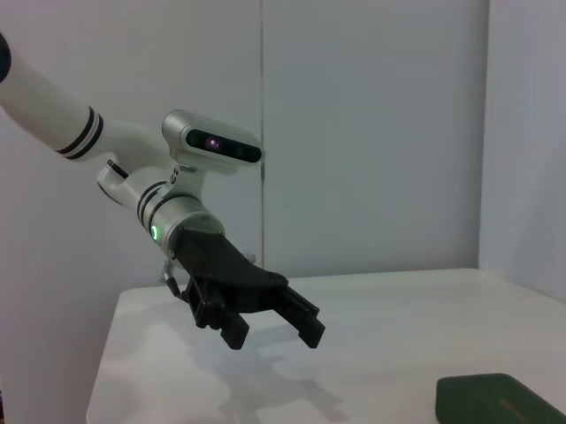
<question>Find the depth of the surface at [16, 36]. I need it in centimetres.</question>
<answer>69.4 cm</answer>
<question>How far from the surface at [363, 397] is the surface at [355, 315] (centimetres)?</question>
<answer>20.6 cm</answer>
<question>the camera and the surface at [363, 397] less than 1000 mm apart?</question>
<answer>yes</answer>
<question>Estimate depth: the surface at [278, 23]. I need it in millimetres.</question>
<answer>779 mm</answer>
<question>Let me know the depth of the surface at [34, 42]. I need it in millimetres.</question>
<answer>699 mm</answer>
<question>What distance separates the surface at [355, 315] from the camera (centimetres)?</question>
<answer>67.3 cm</answer>
